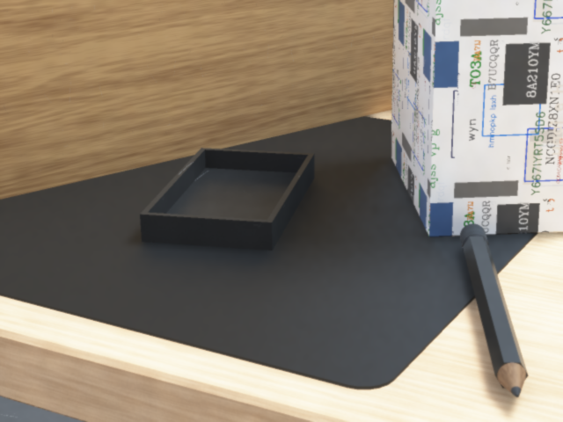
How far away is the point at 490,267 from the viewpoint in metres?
0.43

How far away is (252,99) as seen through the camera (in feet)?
1.98

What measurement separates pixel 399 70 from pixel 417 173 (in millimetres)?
63

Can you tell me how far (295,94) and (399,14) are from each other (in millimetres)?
101

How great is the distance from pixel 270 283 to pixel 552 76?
5.53 inches

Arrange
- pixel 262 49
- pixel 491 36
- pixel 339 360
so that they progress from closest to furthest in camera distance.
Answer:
pixel 339 360 → pixel 491 36 → pixel 262 49

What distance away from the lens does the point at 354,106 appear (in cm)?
64.8

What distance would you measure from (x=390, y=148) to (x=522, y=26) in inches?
6.16

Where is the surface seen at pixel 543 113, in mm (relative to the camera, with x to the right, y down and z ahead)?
(106, -39, 464)

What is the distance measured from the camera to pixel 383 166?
0.57 m

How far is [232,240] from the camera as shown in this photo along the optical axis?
0.47m

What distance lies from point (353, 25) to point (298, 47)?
0.04 metres

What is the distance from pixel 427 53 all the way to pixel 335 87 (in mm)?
171

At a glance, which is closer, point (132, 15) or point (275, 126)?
point (132, 15)

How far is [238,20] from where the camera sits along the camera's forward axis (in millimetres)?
586

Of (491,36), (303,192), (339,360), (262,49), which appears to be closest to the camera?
(339,360)

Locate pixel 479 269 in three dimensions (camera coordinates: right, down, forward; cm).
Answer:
(7.4, 2.2, 42.5)

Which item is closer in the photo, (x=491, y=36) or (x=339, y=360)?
(x=339, y=360)

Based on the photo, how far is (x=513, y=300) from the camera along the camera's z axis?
0.42 meters

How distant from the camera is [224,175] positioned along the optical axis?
55.2 centimetres

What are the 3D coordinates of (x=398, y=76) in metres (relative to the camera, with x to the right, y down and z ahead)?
(0.056, -0.064, 0.549)

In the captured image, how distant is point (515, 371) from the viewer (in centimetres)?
35.4
